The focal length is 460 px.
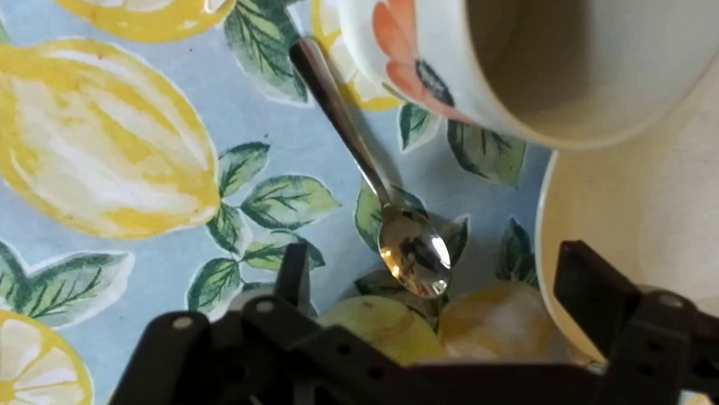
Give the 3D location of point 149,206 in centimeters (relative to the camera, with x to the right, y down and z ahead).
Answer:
(-8.5, 0.2, 18.4)

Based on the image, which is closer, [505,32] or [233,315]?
[233,315]

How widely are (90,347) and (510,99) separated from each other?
198mm

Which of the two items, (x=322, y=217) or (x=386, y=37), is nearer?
(x=386, y=37)

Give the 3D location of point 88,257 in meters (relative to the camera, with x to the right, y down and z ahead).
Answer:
(-0.109, 0.022, 0.184)

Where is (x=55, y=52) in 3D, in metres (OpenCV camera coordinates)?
(-0.106, -0.052, 0.158)

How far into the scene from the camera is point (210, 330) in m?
0.108

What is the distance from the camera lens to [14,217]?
0.171 m

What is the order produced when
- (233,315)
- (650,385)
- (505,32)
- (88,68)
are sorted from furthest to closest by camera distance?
(505,32) > (88,68) > (233,315) > (650,385)

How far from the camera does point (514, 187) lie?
23.5cm

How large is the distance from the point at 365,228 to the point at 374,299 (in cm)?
3.4

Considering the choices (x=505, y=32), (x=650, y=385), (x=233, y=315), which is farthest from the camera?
(x=505, y=32)

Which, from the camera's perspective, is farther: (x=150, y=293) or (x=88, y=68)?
(x=150, y=293)

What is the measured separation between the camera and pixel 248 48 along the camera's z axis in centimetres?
17.7

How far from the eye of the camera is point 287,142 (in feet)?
0.632

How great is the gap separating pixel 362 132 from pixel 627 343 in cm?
13.4

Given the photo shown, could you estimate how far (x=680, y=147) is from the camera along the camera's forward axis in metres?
0.252

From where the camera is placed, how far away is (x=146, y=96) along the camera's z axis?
171 millimetres

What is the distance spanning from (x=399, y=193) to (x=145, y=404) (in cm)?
15.1

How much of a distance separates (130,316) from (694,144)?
0.296 meters

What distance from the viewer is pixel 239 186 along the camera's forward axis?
0.632 feet

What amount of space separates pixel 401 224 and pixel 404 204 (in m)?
0.011

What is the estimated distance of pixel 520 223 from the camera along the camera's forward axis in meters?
0.243
